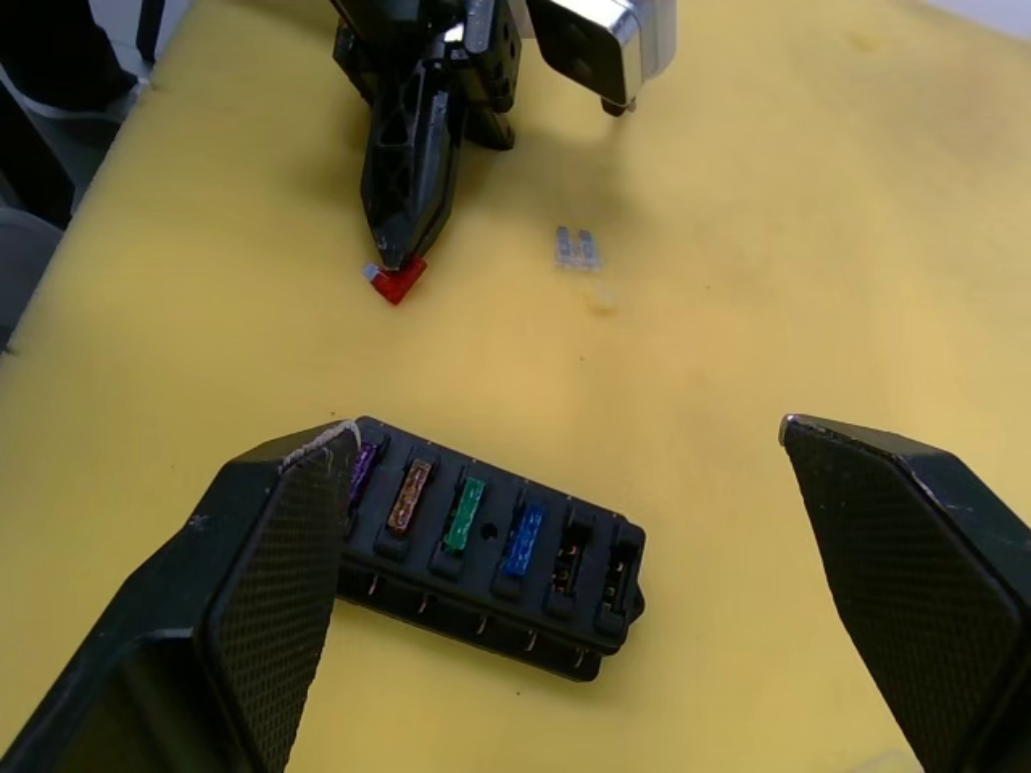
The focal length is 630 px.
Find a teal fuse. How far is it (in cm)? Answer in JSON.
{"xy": [456, 538], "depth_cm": 16.7}
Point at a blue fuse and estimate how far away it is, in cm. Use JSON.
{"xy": [517, 559], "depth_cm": 17.0}
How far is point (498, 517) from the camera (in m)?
0.178
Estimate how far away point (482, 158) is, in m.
0.254
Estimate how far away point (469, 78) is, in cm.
21.8
